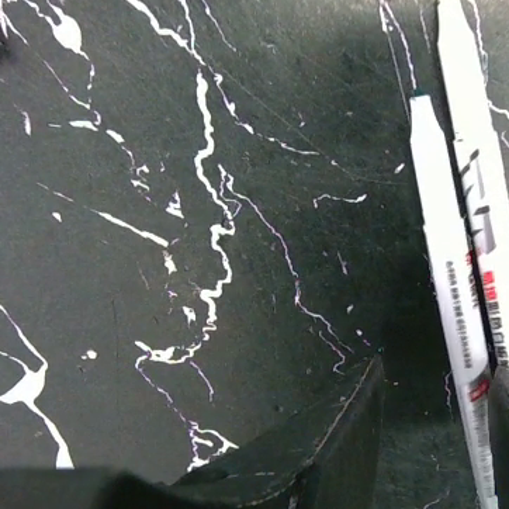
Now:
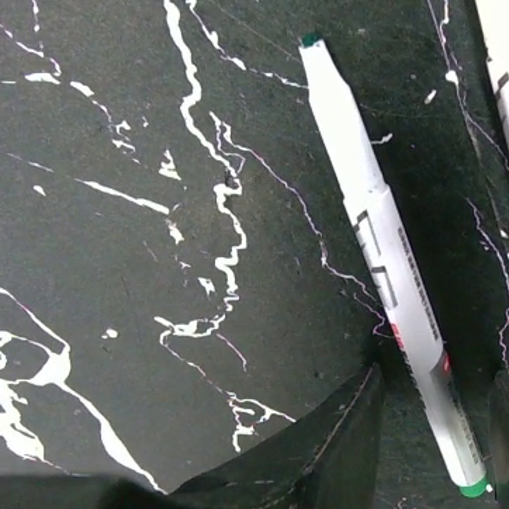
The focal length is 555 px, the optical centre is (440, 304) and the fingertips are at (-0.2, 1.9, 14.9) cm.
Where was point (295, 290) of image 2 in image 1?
[268, 324]
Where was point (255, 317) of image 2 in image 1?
[228, 347]
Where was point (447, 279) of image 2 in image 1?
[401, 324]
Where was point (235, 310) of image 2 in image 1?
[211, 339]
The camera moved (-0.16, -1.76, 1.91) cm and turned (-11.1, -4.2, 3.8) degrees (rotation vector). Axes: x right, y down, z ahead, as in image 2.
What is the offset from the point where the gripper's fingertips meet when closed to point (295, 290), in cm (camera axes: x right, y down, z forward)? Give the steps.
Same point in image 1: (268, 324)
Lens distortion: small
With the camera's turn undone = (268, 324) rotated by (11.1, 4.2, -3.8) degrees = (308, 226)
Disparity in y = 226 - 290 = -64 px
Pixels from centre = 226 - 304 = -78 px
Depth = (focal length * move down - pixels from centre * move ahead) / disparity = (555 * (-1.76) - (-78) * 1.91) / (-64) = (-976.8 - (-148.98)) / (-64) = -827.82 / (-64) = 12.9 cm
Right of the camera = (x - centre x) * depth / focal length = (295 - 440) * 12.9 / 555 = -3.4 cm
Down from the camera = (y - centre y) * depth / focal length = (290 - 304) * 12.9 / 555 = -0.3 cm
Offset = (right, down, depth) - fingertips = (-3.4, -0.3, 12.9) - (-0.2, 1.9, 14.9) = (-3.2, -2.2, -2.0) cm
Between the fingers? no
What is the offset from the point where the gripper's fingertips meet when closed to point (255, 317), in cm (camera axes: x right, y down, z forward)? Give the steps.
Same point in image 1: (228, 347)
Lens distortion: small
With the camera's turn undone = (228, 347) rotated by (11.1, 4.2, -3.8) degrees = (273, 252)
Disparity in y = 252 - 317 = -65 px
Pixels from centre = 252 - 304 = -52 px
Depth = (focal length * move down - pixels from centre * move ahead) / disparity = (555 * (-1.76) - (-52) * 1.91) / (-65) = (-976.8 - (-99.32)) / (-65) = -877.48 / (-65) = 13.5 cm
Right of the camera = (x - centre x) * depth / focal length = (255 - 440) * 13.5 / 555 = -4.5 cm
Down from the camera = (y - centre y) * depth / focal length = (317 - 304) * 13.5 / 555 = 0.3 cm
Offset = (right, down, depth) - fingertips = (-4.5, 0.3, 13.5) - (-0.2, 1.9, 14.9) = (-4.3, -1.6, -1.4) cm
Between the fingers? no
